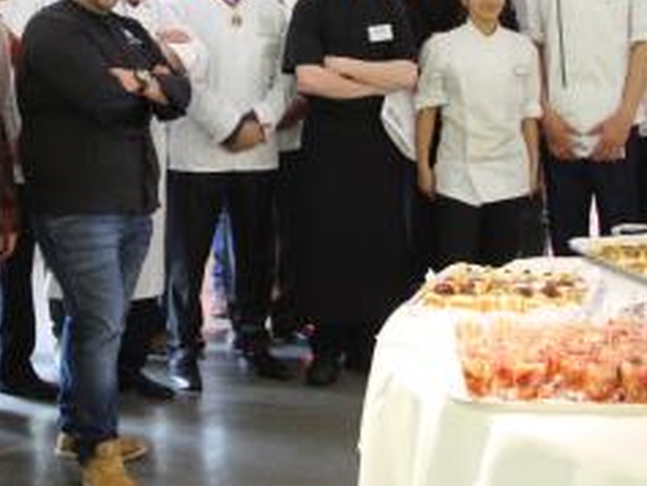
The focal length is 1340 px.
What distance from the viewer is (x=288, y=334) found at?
202 inches

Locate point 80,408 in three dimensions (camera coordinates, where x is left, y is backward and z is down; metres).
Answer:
(0.62, -3.43, 0.42)

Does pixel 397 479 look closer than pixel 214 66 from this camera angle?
Yes

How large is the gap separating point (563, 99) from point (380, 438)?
245 centimetres

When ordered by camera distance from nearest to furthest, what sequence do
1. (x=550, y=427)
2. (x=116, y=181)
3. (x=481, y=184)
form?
(x=550, y=427) → (x=116, y=181) → (x=481, y=184)

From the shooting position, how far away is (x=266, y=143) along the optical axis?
174 inches

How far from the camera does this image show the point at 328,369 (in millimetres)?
4542

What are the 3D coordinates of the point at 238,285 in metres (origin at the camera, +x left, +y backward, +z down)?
(0.30, -4.69, 0.15)

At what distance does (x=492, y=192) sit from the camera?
424 centimetres

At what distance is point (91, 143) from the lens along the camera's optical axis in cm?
331

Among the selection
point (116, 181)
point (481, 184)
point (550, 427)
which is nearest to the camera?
point (550, 427)

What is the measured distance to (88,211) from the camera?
3.31 m

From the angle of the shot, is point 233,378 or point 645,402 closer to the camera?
point 645,402

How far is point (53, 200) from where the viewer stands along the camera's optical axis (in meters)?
3.31

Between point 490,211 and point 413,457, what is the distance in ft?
7.66

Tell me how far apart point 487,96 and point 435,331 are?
2.00m

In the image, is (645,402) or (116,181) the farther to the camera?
(116,181)

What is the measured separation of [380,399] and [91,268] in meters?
1.36

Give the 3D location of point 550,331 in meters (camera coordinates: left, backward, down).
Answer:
(-0.36, -2.13, 0.14)

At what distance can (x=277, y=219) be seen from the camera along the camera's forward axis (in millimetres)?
4750

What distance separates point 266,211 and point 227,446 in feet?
3.32

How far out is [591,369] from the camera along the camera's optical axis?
6.34ft

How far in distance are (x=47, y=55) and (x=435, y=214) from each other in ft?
5.38
